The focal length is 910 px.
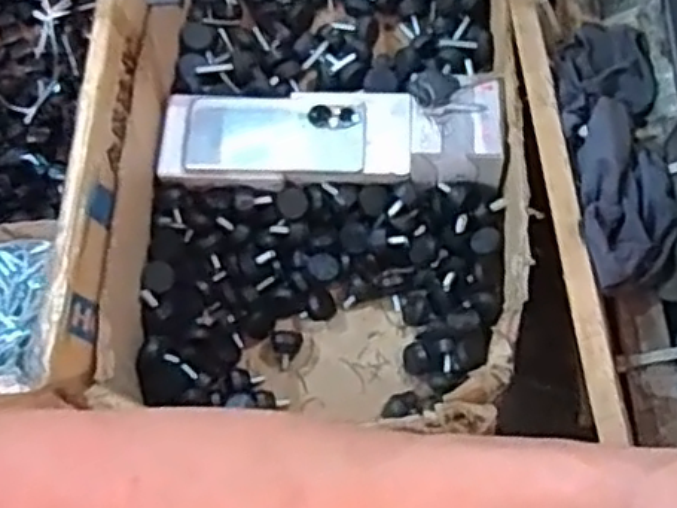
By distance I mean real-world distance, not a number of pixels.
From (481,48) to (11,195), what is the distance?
468 mm

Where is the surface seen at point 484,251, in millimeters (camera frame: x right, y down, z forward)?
(130, -3, 804)

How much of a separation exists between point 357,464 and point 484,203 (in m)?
0.48

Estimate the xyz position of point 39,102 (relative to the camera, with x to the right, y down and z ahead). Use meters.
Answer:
(-0.290, -0.149, 0.904)

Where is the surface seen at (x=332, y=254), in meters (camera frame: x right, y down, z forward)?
(-0.004, -0.001, 0.827)

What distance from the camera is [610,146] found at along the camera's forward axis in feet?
2.26

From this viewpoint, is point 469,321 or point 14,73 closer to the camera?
point 469,321

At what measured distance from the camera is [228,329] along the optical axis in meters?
0.83

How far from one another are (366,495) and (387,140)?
0.49 metres

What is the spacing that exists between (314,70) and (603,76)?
313 mm

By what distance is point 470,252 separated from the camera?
2.647 feet

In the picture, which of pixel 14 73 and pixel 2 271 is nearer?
pixel 2 271

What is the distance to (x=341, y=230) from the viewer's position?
82.5 cm

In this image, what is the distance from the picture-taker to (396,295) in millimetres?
822

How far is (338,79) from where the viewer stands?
2.942 ft

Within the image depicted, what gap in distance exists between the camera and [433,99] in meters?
0.78

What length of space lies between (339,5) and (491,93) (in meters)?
0.24

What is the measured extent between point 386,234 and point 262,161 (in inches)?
5.05

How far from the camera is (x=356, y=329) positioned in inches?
32.45

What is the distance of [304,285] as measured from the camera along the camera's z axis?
2.743 feet
